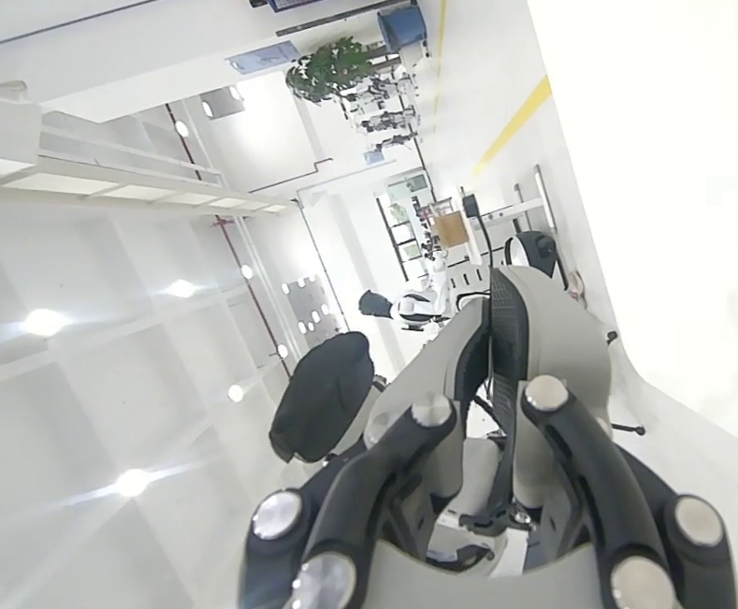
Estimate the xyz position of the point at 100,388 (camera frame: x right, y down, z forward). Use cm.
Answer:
(-238.4, 79.2, 489.4)

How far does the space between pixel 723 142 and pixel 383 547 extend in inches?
12.61

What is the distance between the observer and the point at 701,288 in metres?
0.296

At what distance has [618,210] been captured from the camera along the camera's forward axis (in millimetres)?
409

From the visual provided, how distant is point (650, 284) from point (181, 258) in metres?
6.588

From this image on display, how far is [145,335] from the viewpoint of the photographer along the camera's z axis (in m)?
5.479

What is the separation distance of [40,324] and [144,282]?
3.817 ft

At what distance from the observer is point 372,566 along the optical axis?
0.065 meters

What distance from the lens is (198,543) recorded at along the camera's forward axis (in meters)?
5.024

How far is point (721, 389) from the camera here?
0.310 meters

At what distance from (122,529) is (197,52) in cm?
450.1

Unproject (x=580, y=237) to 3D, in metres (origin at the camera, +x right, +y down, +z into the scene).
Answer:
(1.259, -0.401, 2.238)

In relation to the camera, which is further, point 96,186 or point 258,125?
point 258,125

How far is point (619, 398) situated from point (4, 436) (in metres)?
4.699

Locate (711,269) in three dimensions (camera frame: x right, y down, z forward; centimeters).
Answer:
(27.8, -2.8, 27.7)

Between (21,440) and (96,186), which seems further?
(96,186)

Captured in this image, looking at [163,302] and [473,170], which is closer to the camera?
[473,170]

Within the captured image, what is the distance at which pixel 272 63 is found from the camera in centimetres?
496.1

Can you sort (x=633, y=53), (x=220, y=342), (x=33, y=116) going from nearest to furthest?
(x=633, y=53)
(x=33, y=116)
(x=220, y=342)

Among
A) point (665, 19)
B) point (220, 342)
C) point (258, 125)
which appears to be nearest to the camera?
point (665, 19)

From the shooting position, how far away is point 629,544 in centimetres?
5.6

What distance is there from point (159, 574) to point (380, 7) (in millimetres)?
6025

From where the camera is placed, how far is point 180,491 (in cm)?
508.4
